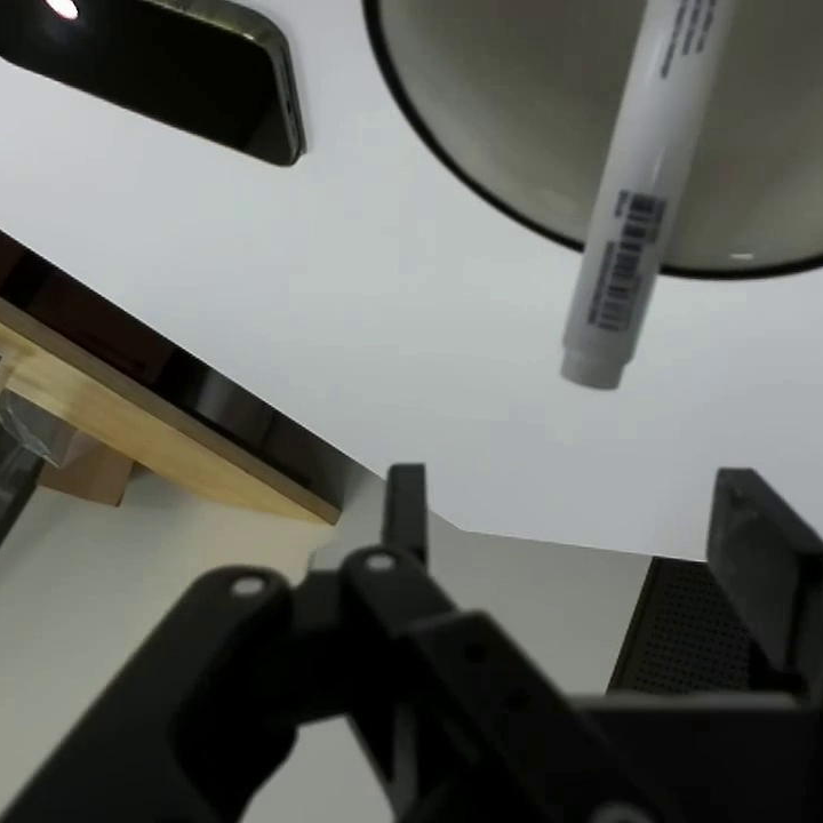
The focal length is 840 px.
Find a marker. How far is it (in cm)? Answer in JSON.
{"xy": [663, 58], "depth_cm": 14.7}
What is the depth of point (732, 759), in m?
0.088
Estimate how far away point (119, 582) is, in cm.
200.1
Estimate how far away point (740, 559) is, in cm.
15.2
